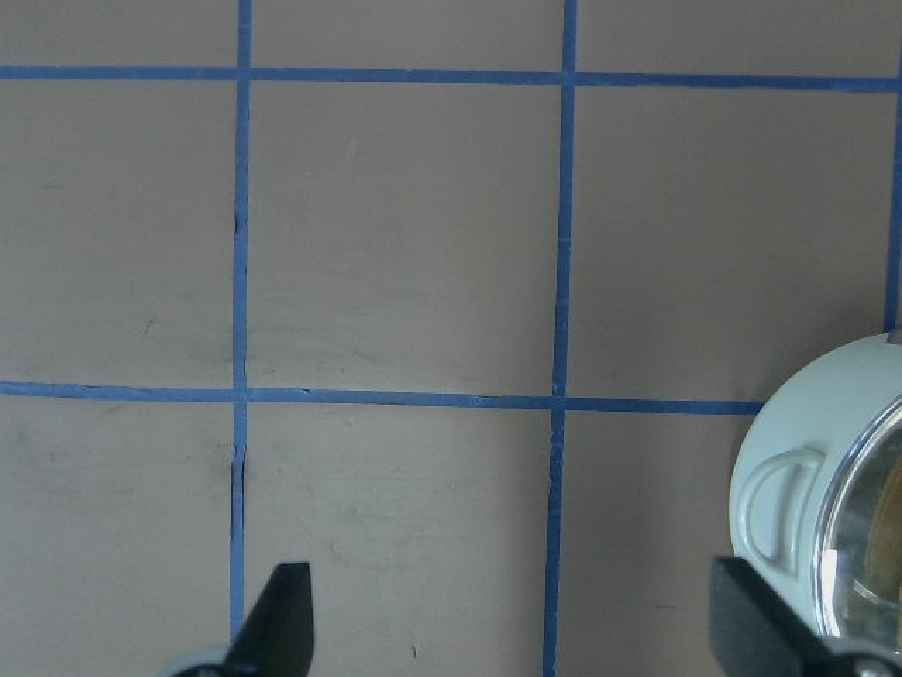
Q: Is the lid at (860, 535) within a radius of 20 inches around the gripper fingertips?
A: yep
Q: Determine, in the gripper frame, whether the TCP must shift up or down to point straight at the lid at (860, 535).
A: down
